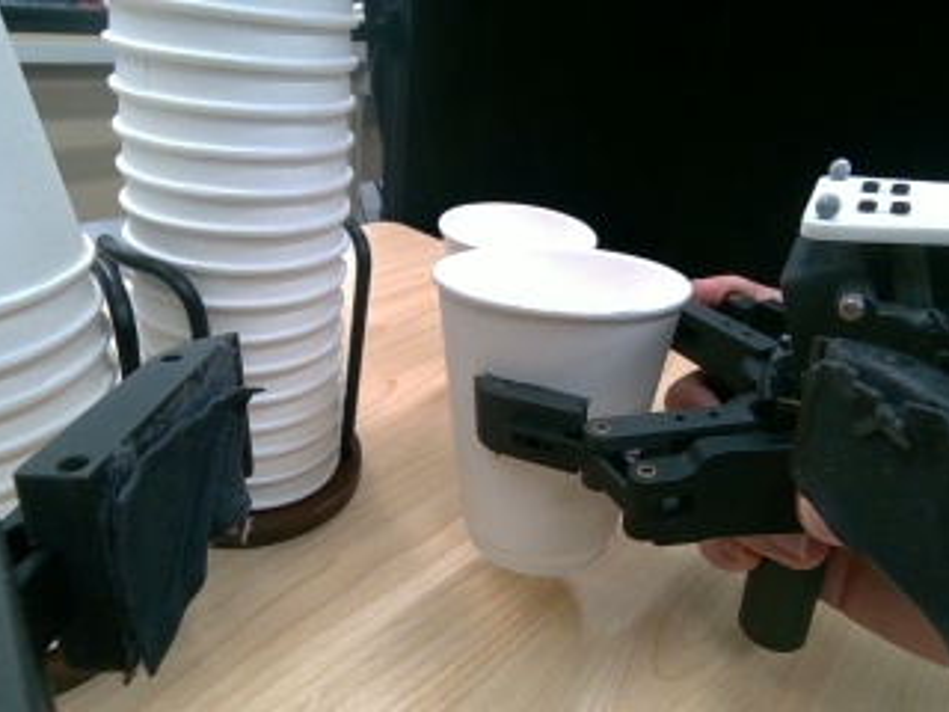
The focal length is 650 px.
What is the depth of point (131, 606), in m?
0.068
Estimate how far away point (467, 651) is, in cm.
24.8
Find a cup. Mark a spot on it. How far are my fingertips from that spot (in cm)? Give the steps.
Where the fingertips would meet: at (511, 398), depth: about 11.4 cm
Cup: at (475, 223), depth: about 38.7 cm
Forward = object depth - fingertip depth = 38.7 - 11.4 = 27.3 cm
Right of the fingertips: about 0.2 cm
Down from the fingertips: about -8.7 cm
Straight-line distance = sqrt(forward^2 + right^2 + down^2) = sqrt(27.3^2 + 0.2^2 + (-8.7)^2) = 28.7 cm
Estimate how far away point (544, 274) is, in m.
0.250
